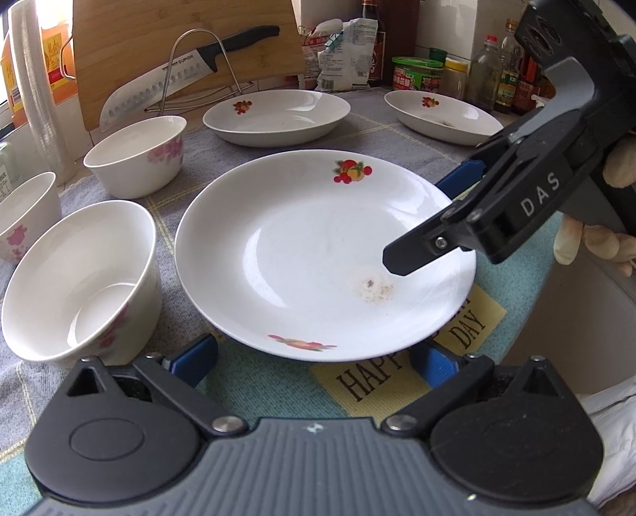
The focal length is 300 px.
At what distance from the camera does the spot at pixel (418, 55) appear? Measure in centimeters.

Depth: 53.8 centimeters.

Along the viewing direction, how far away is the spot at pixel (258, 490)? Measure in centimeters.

The depth is 4.1 centimeters.

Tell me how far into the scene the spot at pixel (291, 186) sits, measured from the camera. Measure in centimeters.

About 23.0 centimeters.

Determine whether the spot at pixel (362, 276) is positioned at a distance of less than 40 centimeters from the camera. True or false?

true

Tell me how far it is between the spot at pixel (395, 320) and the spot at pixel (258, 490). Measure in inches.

5.0 inches or so.

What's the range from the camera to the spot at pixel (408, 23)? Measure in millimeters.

About 453 millimeters.

